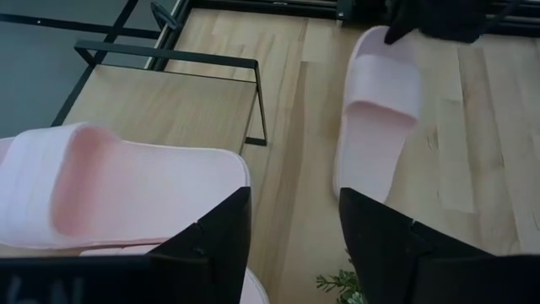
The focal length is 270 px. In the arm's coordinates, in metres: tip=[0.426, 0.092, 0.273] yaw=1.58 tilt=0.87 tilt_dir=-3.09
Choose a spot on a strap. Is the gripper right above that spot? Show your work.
Strap: pixel (30, 167)
Spot straight below the gripper: (291, 275)
Offset right in the image ≈ -0.205 m
Offset up in the image ≈ 0.060 m
Image right, in the arm's axes = (cos(yaw), sin(yaw)) = (cos(1.58), sin(1.58)) = (-0.009, 1.000)
Image up, in the arm's axes = (-sin(yaw), cos(yaw)) = (-1.000, -0.009)
Move = offset right × image right + offset up × image up = -0.205 × (-0.009, 1.000) + 0.060 × (-1.000, -0.009) = (-0.058, -0.206) m
New position = tip + move = (0.426, 0.092) + (-0.058, -0.206) = (0.368, -0.114) m
Distance to move = √((-0.058)² + (-0.206)²) = 0.214 m
Lined up (within 0.02 m)? 0.214 ≥ 0.02, so no
